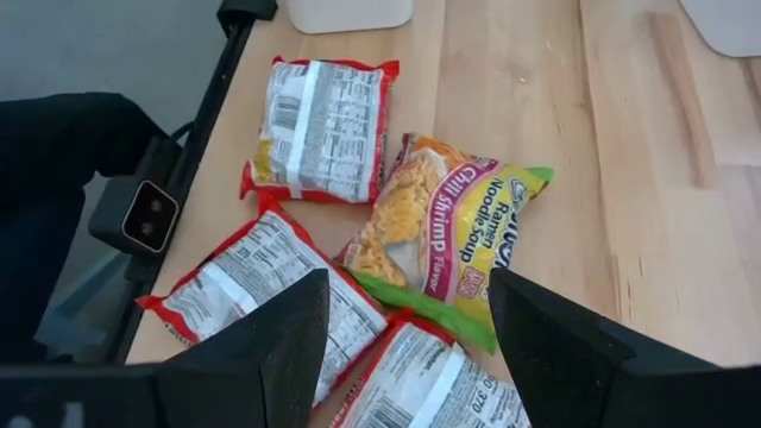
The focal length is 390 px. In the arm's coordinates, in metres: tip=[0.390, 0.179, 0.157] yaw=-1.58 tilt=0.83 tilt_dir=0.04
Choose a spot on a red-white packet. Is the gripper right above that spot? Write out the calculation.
Red-white packet: pixel (423, 388)
Spot straight below the gripper: (405, 348)
Offset right in the image: about 0.010 m
Offset up in the image: about -0.022 m
Image right, in the arm's axes = (cos(yaw), sin(yaw)) = (cos(-1.58), sin(-1.58)) = (-0.009, -1.000)
Image up, in the arm's axes = (-sin(yaw), cos(yaw)) = (1.000, -0.009)
Move = offset right * image right + offset up * image up = 0.010 * (-0.009, -1.000) + (-0.022) * (1.000, -0.009) = (-0.022, -0.010) m
New position = tip + move = (0.390, 0.179) + (-0.022, -0.010) = (0.368, 0.169) m
Length of the move = sqrt((-0.022)^2 + (-0.010)^2) = 0.024 m
Lined up (within 0.02 m)? 0.024 >= 0.02, so no
